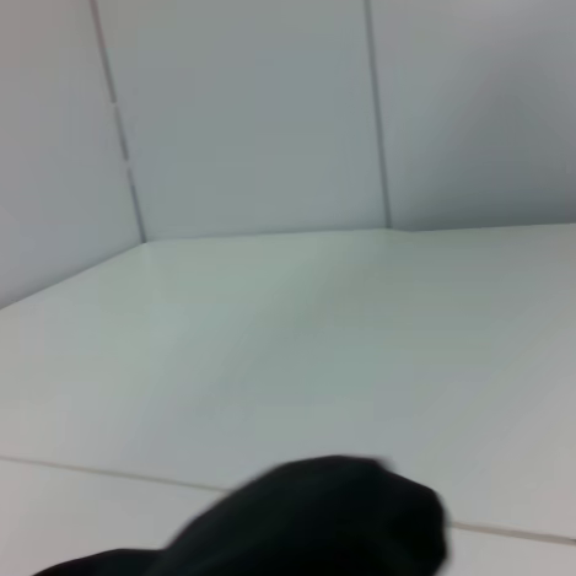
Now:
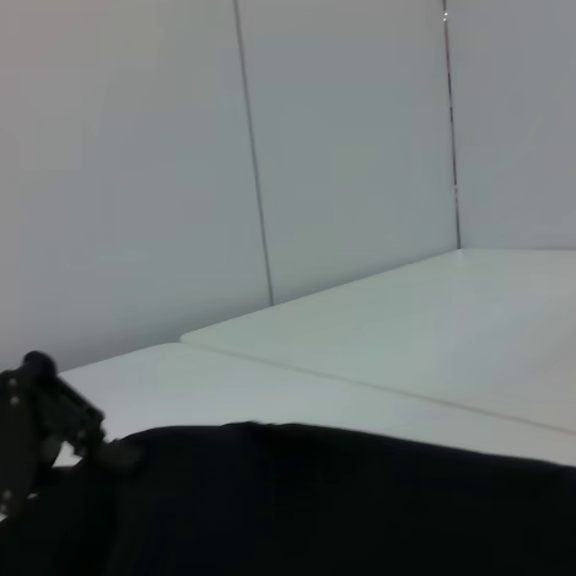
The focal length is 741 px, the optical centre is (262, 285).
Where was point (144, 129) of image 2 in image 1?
out of view
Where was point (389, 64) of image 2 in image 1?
[31, 43]
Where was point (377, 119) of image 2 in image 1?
[26, 108]
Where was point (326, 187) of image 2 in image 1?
out of view
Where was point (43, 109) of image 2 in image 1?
out of view
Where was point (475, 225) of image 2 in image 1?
[157, 216]
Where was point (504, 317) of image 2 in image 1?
[184, 330]
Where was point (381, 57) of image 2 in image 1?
[19, 35]
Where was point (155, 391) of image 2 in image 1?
out of view
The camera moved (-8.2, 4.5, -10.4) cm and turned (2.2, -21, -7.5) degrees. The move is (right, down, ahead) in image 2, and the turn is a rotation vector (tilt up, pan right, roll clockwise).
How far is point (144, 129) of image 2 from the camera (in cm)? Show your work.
Match in image 1: out of view, so can't triangulate
Estimated depth ≈ 91.7 cm
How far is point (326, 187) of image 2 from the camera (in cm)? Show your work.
Match in image 1: out of view, so can't triangulate
Estimated depth ≈ 108.5 cm
